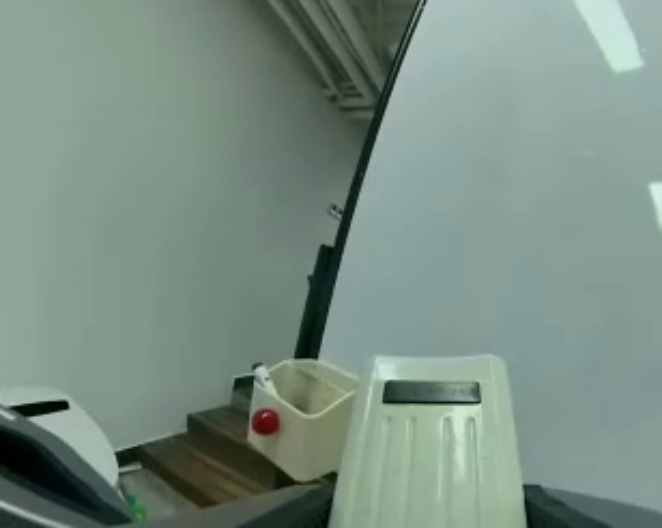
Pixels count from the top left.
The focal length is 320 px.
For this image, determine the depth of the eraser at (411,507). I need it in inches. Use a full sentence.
From where the picture was taken, the eraser at (411,507) is about 2.7 in away.
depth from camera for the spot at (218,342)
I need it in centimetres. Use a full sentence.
The camera sees the spot at (218,342) at a depth of 211.7 cm.
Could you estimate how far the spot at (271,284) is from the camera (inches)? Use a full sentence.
From where the picture was taken, the spot at (271,284) is about 97.4 in away.
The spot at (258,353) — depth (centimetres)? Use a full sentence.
The spot at (258,353) is at a depth of 244.1 cm.
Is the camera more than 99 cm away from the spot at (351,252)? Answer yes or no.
No.
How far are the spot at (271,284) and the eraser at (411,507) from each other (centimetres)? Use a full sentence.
The distance separating the spot at (271,284) and the eraser at (411,507) is roughly 245.0 cm.
